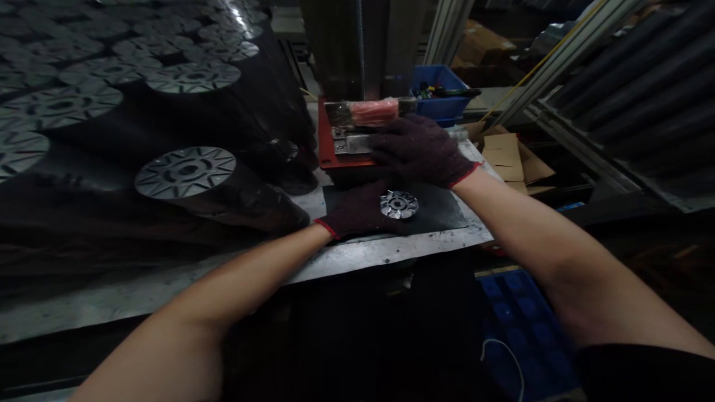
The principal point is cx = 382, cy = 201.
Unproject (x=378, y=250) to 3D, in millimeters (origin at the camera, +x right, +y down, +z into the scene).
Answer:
(-8, 117, 314)

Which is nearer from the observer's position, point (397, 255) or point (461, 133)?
point (397, 255)

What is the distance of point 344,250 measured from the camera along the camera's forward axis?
0.31 meters

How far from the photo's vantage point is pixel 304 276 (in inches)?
11.20

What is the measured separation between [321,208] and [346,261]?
14.3 cm

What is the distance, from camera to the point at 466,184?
236mm

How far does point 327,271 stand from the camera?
29.3 centimetres

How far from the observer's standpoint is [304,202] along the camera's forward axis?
0.36 m

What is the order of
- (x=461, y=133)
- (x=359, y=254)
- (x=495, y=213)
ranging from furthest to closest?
(x=461, y=133) > (x=359, y=254) > (x=495, y=213)

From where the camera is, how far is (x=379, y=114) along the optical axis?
0.819ft

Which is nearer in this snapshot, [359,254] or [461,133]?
[359,254]

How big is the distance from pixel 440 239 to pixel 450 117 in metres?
0.37

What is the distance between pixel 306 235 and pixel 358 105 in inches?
10.01

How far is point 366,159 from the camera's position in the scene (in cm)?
28.0

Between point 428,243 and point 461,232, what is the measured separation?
72mm

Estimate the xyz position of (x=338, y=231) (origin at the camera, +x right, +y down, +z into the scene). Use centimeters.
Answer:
(-6.9, 6.2, 27.5)

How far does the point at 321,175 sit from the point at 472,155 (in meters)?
0.38

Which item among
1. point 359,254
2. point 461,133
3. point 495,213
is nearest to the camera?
point 495,213

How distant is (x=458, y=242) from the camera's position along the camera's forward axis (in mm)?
328

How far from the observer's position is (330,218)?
0.28m

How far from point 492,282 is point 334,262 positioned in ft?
2.90

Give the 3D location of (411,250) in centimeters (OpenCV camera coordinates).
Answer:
(5.2, 11.6, 31.6)
